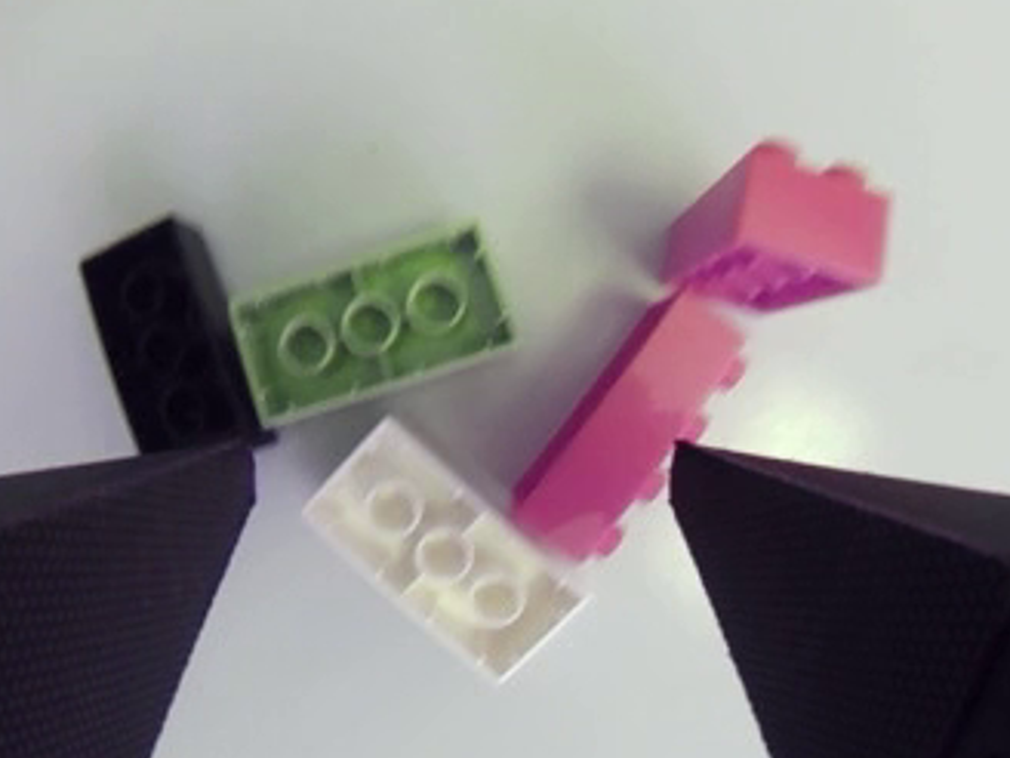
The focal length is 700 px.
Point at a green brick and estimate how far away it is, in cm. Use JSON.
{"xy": [420, 294], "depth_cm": 16.0}
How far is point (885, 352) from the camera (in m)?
0.175
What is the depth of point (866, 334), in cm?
17.6
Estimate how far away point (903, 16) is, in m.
0.190
